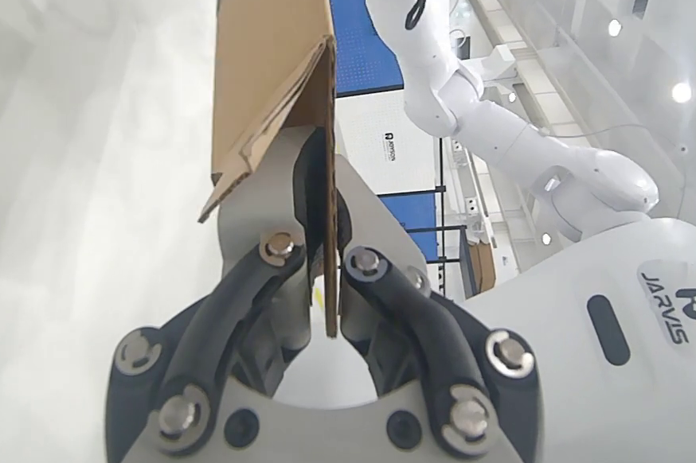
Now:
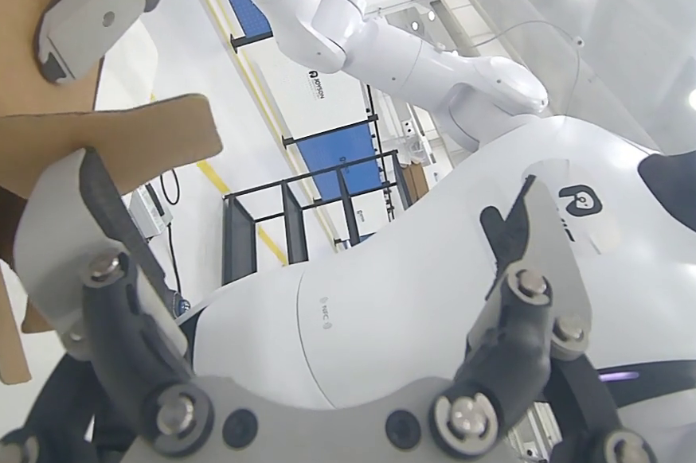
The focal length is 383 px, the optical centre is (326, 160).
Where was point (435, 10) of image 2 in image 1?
[517, 93]
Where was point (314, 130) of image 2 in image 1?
[381, 190]
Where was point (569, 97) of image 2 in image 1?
[656, 202]
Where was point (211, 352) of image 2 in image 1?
[283, 384]
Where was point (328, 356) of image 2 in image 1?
hidden
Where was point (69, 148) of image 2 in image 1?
moved
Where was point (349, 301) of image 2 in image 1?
hidden
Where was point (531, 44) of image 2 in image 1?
[618, 141]
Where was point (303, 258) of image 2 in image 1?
hidden
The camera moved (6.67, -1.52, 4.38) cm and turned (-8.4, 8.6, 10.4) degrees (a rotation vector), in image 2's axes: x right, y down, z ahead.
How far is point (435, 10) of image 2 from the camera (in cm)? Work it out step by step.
In image 1: (517, 93)
Lens distortion: small
Without the rotation = (517, 93) rotated by (8.4, -8.6, -10.4) degrees = (437, 11)
Shift in x = 437 - 435 = 2 px, too small to triangulate
Depth by eye: about 602.8 cm
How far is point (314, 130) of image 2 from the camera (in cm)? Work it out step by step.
In image 1: (381, 190)
Lens distortion: small
Without the rotation = (381, 190) rotated by (8.4, -8.6, -10.4) degrees = (323, 129)
Shift in x = 323 - 314 = 9 px, too small to triangulate
Depth by eye: about 418.3 cm
